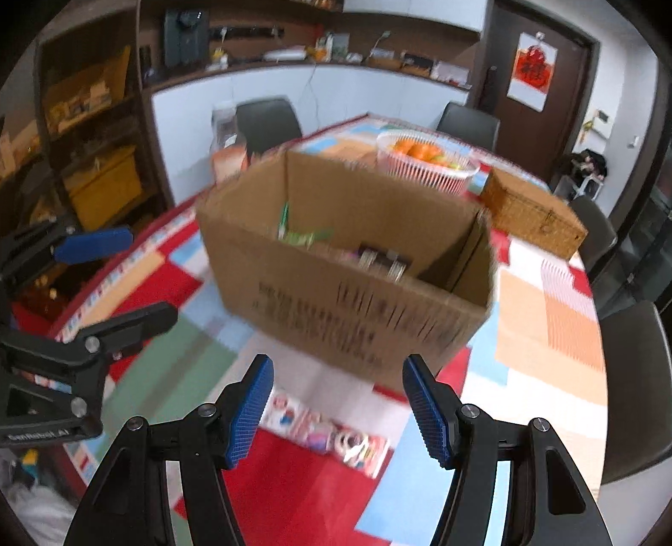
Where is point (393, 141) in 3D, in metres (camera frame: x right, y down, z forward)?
(0.154, -0.355, 0.633)

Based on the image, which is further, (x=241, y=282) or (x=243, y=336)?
(x=243, y=336)

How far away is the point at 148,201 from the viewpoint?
987 millimetres

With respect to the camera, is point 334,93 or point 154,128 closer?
point 154,128

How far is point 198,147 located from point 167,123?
7.84 inches

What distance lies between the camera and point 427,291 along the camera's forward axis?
140mm

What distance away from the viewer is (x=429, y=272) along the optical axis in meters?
0.301

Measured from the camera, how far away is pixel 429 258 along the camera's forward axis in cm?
29.0

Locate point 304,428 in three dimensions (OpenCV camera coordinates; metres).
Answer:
(-0.029, 0.137, 0.204)

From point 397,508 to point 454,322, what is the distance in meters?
0.186

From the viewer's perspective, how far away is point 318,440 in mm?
197

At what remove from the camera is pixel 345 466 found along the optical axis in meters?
0.192

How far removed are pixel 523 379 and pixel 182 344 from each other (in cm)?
42.5

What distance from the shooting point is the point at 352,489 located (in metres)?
0.176

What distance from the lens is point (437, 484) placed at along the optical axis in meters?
0.177

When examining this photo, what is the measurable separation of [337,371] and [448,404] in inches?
7.71

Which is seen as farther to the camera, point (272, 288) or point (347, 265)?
point (272, 288)

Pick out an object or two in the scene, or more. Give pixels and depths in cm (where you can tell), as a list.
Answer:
- wicker case [532, 216]: 42.4 cm
- green-wrapped snack [300, 238]
- dark striped packet [383, 261]: 27.9 cm
